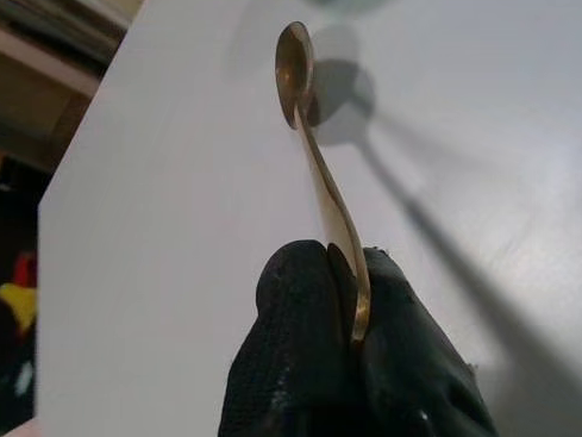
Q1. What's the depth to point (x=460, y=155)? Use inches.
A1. 5.7 inches

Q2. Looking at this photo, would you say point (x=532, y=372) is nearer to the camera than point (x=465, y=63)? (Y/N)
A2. Y

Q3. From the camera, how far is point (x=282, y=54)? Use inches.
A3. 8.2 inches

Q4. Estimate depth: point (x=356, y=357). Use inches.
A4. 2.6 inches

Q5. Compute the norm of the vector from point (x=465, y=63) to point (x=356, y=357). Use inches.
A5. 4.8 inches

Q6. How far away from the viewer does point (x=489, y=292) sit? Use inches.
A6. 4.9 inches

